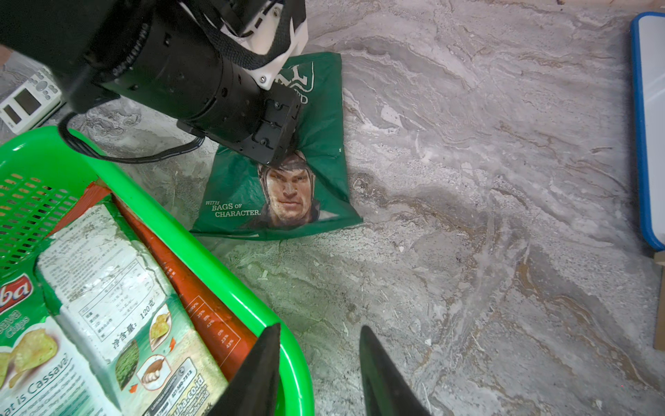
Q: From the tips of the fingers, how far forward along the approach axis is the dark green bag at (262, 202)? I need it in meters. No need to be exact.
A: 0.18 meters
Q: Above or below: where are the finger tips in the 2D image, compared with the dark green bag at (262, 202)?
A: Below
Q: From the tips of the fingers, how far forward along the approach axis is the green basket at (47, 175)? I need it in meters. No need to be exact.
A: 0.17 meters
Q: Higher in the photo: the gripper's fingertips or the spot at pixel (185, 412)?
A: The gripper's fingertips
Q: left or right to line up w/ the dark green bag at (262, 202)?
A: Left
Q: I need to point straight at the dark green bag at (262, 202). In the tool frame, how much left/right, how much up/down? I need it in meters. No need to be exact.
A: Left by 0.07 meters and down by 0.03 meters
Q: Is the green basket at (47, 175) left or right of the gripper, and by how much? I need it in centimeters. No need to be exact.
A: Left by 30 centimeters
